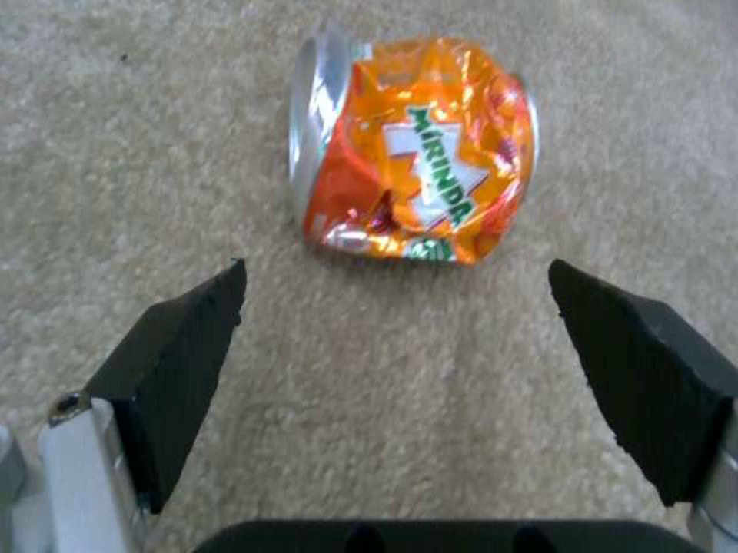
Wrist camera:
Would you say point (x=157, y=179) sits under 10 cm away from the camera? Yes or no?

No.

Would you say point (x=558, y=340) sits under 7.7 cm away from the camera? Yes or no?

No.

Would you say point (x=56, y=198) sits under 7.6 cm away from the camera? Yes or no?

No.

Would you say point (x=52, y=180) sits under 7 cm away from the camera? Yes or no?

No.

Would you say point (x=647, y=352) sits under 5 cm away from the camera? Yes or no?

No.

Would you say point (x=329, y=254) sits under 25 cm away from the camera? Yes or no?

Yes.

